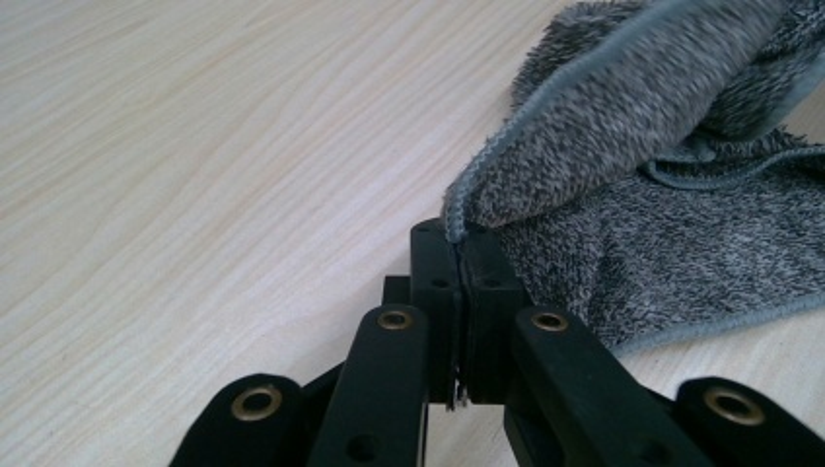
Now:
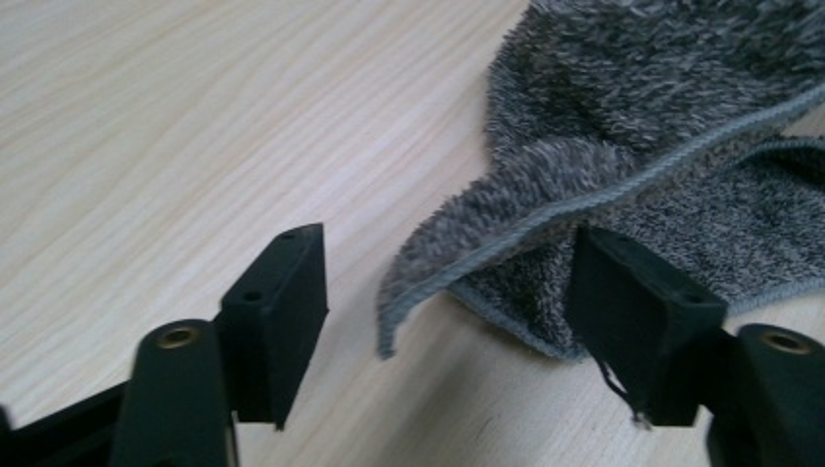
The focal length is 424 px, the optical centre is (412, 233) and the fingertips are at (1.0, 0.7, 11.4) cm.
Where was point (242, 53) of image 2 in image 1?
[281, 79]
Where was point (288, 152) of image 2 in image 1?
[322, 169]
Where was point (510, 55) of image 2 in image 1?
[534, 70]
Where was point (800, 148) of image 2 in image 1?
[823, 156]
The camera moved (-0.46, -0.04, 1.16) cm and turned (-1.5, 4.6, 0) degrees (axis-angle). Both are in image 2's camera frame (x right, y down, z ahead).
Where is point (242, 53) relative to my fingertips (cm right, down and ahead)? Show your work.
In image 1: (281, 79)
Lens distortion: small
Without the rotation = (281, 79) rotated by (1.5, -4.6, 0) degrees = (241, 62)
Shift in y = 62 - 53 = 9 px, too small to triangulate
Estimated depth ≈ 21.5 cm
Right of the camera = (x - centre x) · depth / focal length = (242 - 412) · 21.5 / 424 = -8.6 cm
Down from the camera = (y - centre y) · depth / focal length = (53 - 233) · 21.5 / 424 = -9.1 cm
From the fingertips = (right, down, depth) - fingertips = (-8.6, -9.1, 21.5) - (1.0, 0.7, 11.4) = (-9.6, -9.8, 10.1) cm
If I closed now, would that point be between the fingertips? no
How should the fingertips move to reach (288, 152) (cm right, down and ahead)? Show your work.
In image 1: (322, 169)
Lens distortion: small
Without the rotation = (322, 169) rotated by (1.5, -4.6, 0) degrees = (285, 156)
Shift in y = 156 - 152 = 4 px, too small to triangulate
Estimated depth ≈ 18.7 cm
Right of the camera = (x - centre x) · depth / focal length = (288 - 412) · 18.7 / 424 = -5.5 cm
Down from the camera = (y - centre y) · depth / focal length = (152 - 233) · 18.7 / 424 = -3.6 cm
From the fingertips = (right, down, depth) - fingertips = (-5.5, -3.6, 18.7) - (1.0, 0.7, 11.4) = (-6.5, -4.3, 7.3) cm
If I closed now, would that point be between the fingertips? no
